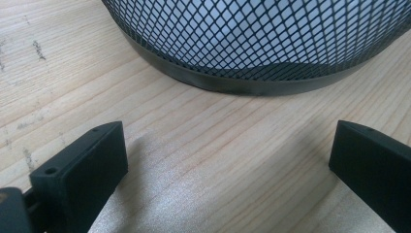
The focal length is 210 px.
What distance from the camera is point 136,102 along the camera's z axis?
148 mm

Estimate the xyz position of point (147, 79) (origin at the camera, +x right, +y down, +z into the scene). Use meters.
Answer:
(-0.042, -0.027, 0.157)

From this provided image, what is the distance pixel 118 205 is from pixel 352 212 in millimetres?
133

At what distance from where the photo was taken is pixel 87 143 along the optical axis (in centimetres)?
7.1

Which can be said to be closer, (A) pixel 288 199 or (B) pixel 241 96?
(A) pixel 288 199

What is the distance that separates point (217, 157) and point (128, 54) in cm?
10.9

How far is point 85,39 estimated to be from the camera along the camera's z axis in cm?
17.4

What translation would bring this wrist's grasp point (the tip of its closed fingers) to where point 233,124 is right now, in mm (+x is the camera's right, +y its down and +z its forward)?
(9, -1, 30)

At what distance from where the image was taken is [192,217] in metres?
0.12

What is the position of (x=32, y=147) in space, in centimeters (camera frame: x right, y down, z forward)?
(-10.9, 2.0, 13.2)

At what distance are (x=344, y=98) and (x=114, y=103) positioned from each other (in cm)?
16.7

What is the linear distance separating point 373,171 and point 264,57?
7.8cm

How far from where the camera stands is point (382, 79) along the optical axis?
0.16m

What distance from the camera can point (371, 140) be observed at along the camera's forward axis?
7.7 cm

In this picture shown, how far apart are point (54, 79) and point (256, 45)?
0.15m

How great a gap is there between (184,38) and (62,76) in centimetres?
10.2

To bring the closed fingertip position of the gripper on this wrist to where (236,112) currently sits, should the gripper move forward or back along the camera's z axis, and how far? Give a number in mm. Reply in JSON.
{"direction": "forward", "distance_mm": 34}

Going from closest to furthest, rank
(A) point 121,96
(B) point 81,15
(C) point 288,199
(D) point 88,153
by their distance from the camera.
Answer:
(D) point 88,153, (C) point 288,199, (A) point 121,96, (B) point 81,15

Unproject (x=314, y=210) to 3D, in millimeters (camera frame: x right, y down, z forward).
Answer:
(63, 54, 119)

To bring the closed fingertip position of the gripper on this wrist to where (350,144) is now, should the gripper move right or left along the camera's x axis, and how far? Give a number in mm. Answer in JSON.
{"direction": "right", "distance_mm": 50}

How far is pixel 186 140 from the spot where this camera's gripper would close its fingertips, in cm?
3.4

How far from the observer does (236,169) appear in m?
0.13

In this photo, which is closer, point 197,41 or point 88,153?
point 88,153

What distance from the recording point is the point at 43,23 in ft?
0.59

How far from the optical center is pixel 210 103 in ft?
0.49

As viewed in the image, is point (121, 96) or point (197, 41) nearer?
point (197, 41)

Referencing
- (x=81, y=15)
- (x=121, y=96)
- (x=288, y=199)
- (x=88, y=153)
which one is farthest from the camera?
(x=81, y=15)
